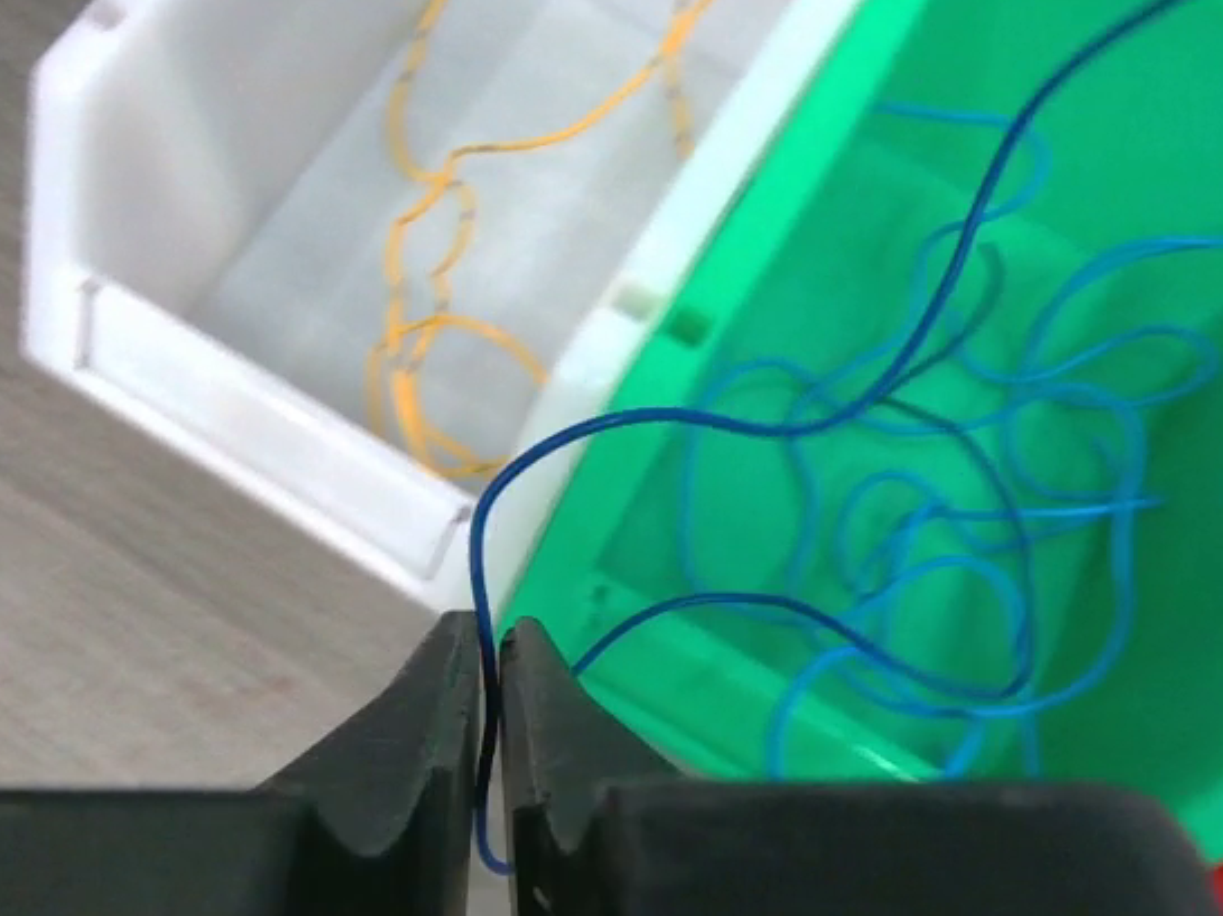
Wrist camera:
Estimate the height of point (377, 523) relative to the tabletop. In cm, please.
3.7 cm.
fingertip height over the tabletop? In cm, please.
7.6 cm.
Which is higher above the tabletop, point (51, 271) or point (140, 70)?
Point (140, 70).
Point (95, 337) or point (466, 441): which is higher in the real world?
Point (95, 337).
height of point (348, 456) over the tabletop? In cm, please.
4.3 cm.
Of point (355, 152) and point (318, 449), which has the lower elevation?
Point (355, 152).
